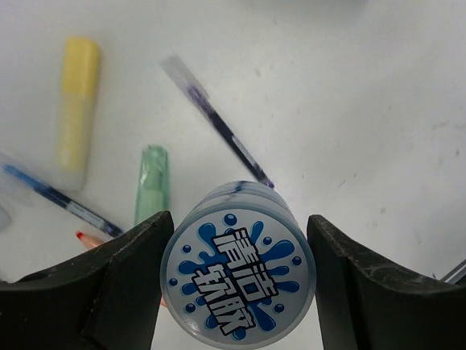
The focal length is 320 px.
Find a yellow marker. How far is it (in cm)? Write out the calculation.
Pixel: (81, 61)
Opposite edges: (68, 189), (83, 37)
Apparent size = √((83 − 68)² + (189 − 37)²) = 153 px
Physical size ≈ 12.0 cm
Depth = focal length × physical size ÷ apparent size = 320 × 12.0 ÷ 153 = 25.1 cm
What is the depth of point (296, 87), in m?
0.286
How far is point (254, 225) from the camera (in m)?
0.124
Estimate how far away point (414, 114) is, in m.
0.310
